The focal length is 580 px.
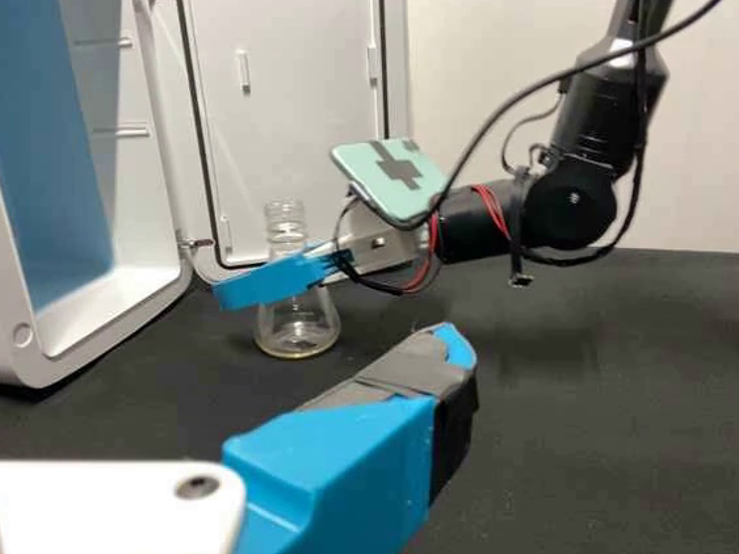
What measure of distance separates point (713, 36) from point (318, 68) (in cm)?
42.8

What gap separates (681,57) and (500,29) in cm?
19.6

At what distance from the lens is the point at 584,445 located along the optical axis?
369 millimetres

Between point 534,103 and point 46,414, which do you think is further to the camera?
point 534,103

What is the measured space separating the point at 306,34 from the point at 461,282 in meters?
0.28

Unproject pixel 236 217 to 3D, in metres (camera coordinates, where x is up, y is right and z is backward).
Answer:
(0.059, -0.132, -0.581)

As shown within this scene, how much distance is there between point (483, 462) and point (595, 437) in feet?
0.26

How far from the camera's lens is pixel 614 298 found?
0.57m

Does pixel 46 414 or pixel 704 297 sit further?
pixel 704 297

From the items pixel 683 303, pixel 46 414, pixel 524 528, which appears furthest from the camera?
pixel 683 303

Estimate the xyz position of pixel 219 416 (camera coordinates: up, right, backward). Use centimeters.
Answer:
(-9.9, -10.5, -41.3)

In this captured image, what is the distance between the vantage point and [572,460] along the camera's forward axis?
35.5 cm

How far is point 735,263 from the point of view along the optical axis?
2.194 ft

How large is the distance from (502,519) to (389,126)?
35.8 centimetres

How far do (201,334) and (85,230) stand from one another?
0.524 feet

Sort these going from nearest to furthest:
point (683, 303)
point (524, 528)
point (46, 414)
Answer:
point (524, 528) < point (46, 414) < point (683, 303)

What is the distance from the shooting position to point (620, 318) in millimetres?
536

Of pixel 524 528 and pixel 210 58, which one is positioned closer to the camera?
pixel 524 528

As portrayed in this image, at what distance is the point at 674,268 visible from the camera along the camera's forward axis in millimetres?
655

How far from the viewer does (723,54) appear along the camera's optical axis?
0.64m

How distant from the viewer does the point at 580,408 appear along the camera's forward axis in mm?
405

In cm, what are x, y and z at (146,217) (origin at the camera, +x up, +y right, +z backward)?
(5.9, -21.9, -57.7)

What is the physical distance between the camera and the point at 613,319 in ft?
1.75
